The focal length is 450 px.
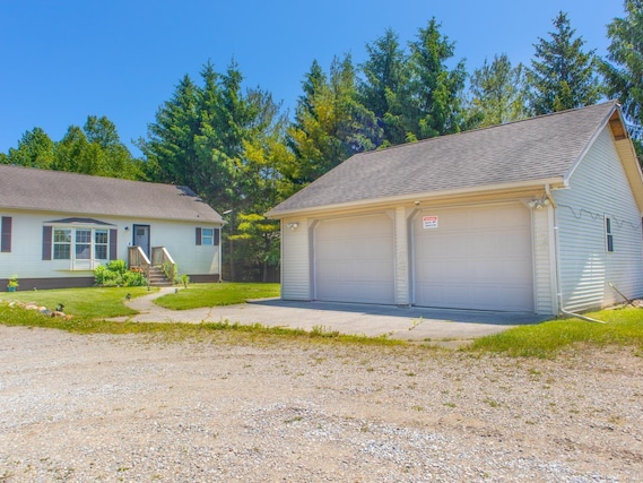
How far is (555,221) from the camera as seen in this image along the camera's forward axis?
915 centimetres

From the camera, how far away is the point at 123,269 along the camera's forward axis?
18787 millimetres

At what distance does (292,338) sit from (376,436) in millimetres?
4389

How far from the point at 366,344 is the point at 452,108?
19.4 m

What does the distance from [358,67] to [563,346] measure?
77.1 feet

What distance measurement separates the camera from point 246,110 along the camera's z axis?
95.0ft

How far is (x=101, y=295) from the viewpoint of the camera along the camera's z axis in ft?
46.4

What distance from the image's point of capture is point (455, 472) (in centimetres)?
267

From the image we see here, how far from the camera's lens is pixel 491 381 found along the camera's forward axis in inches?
182

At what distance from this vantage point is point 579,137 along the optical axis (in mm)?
10156

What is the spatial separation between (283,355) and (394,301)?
19.5ft

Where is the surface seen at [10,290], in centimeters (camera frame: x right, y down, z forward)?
(-1107, 173, 1605)

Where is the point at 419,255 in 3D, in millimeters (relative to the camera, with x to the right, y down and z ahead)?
(2463, 339, 11300)

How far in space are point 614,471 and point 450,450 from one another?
93 cm

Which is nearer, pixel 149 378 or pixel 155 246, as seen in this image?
pixel 149 378

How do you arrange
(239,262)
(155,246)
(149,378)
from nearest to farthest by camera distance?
(149,378) < (155,246) < (239,262)

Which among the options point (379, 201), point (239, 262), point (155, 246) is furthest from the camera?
point (239, 262)

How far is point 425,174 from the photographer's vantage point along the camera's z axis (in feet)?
38.4

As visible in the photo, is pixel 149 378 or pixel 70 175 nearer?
pixel 149 378

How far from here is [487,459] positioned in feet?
9.29

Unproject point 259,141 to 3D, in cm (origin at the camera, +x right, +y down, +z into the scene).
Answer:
(-384, -614, 2782)

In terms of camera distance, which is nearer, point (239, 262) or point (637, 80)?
point (637, 80)

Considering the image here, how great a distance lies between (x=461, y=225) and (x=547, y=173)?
7.44 feet
